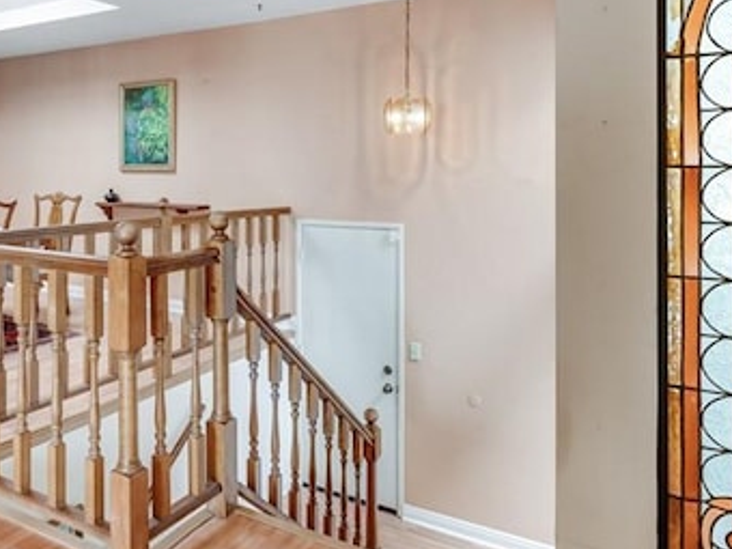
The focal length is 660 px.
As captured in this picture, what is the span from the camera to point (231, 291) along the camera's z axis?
7.69 feet

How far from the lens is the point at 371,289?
518cm

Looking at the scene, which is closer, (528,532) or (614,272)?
(614,272)

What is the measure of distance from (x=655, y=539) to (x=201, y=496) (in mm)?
1351

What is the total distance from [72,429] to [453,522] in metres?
3.08

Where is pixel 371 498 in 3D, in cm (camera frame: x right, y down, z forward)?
(0, 121, 379)

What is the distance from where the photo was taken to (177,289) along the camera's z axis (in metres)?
5.59

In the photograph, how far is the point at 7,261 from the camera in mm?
2083

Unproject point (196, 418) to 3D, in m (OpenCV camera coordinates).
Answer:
(-0.61, 0.51, 2.33)

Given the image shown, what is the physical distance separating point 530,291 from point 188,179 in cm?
297

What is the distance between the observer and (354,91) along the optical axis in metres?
5.00

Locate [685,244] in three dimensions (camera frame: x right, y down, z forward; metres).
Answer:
(0.75, -0.08, 1.77)

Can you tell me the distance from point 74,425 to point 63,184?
407 centimetres

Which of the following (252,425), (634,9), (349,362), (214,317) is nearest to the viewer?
(634,9)

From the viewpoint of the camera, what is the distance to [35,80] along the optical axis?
6267 mm

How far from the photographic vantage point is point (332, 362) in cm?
544

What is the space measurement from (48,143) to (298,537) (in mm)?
5455

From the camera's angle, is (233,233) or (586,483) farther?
(233,233)

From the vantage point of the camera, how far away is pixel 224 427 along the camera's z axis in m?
2.41

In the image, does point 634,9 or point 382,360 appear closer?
point 634,9

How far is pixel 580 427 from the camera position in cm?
185

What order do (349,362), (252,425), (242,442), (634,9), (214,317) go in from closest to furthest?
(634,9)
(214,317)
(252,425)
(242,442)
(349,362)

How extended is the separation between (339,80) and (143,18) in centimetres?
167
